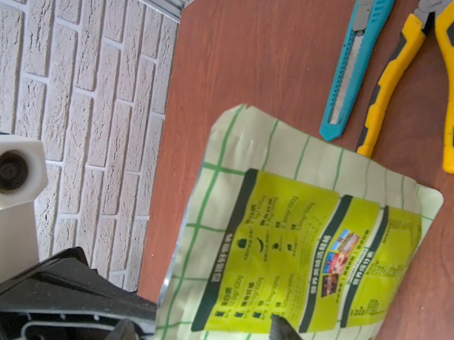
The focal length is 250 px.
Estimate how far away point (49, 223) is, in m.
0.572
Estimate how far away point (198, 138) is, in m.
0.489
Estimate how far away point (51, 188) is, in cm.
56.2
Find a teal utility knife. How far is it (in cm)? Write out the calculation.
Pixel: (357, 35)
Endpoints: (342, 50), (369, 61)
Span in the image = √((369 − 342)² + (61 − 50)²) = 29 px
True span ≈ 2.9 cm
Depth = focal length × true span / span in the image = 250 × 2.9 / 29 = 25.0 cm
